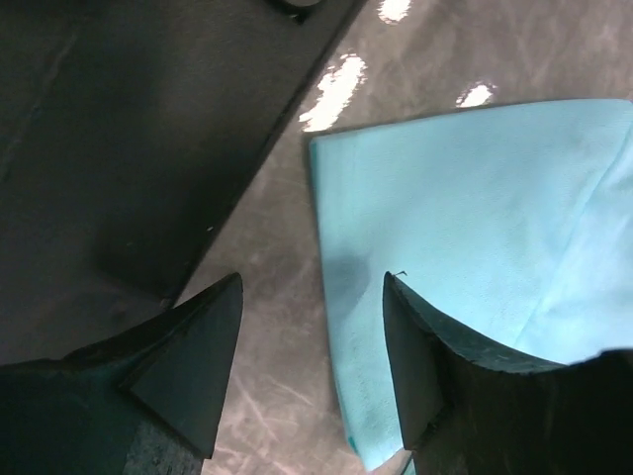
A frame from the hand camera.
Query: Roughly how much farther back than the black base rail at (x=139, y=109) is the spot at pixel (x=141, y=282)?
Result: Approximately 0.021 m
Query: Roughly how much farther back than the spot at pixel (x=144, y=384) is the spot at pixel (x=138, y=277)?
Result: Approximately 0.070 m
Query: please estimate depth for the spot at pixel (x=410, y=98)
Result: Approximately 0.145 m
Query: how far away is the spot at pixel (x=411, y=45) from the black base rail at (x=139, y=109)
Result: Approximately 0.095 m
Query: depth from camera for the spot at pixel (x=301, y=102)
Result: Approximately 0.136 m
